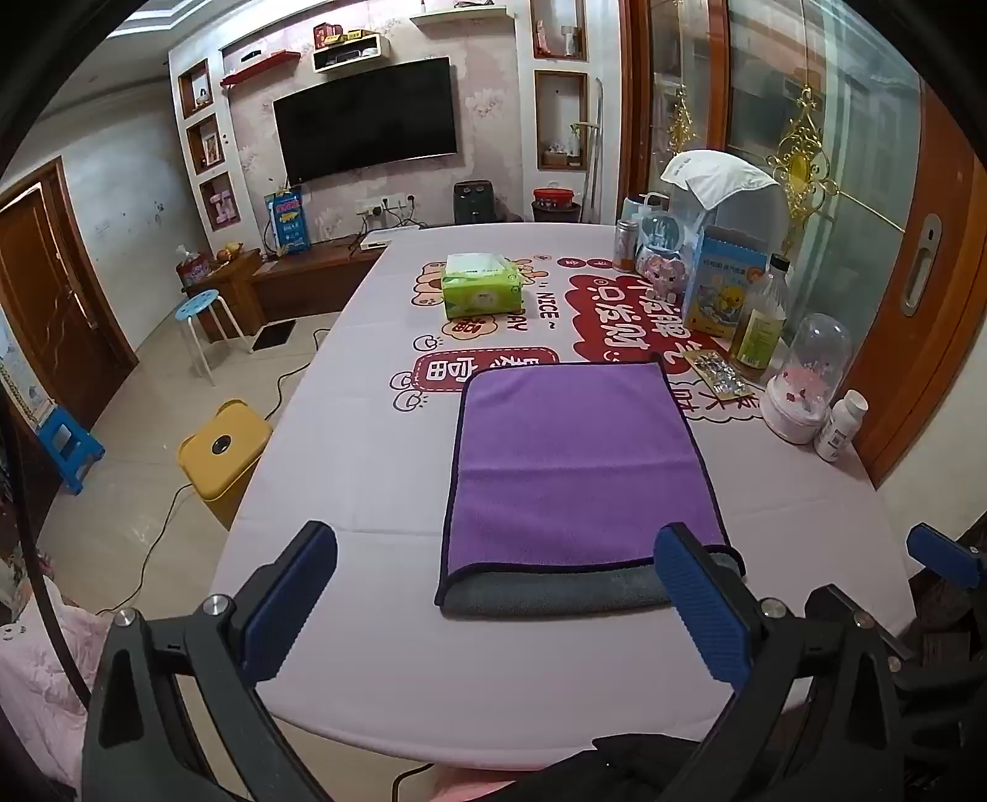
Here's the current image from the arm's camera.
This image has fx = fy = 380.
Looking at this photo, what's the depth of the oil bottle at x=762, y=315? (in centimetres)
approximately 43.7 cm

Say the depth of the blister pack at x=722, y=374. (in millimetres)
approximately 512 mm

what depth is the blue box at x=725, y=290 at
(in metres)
approximately 0.528 m

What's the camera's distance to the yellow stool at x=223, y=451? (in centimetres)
approximately 86.9 cm

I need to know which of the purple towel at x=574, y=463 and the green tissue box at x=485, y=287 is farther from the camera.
the green tissue box

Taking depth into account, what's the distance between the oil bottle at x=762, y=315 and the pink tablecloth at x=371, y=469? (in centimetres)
approximately 57.8 cm

